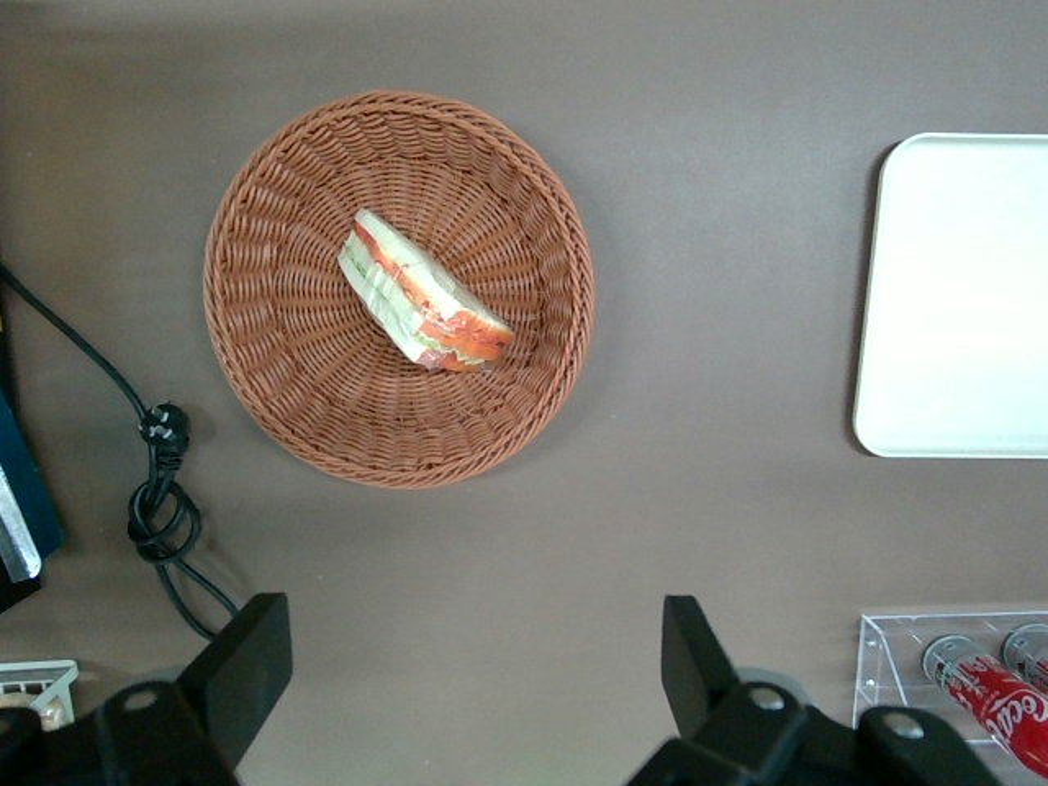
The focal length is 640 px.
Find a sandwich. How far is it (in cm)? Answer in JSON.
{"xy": [423, 295], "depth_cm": 41.3}
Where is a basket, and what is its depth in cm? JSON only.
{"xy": [295, 362], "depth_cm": 52.5}
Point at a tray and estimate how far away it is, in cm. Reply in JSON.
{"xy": [965, 295], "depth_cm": 52.8}
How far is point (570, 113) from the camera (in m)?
0.503
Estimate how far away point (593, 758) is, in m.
0.609
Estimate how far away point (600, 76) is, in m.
0.498
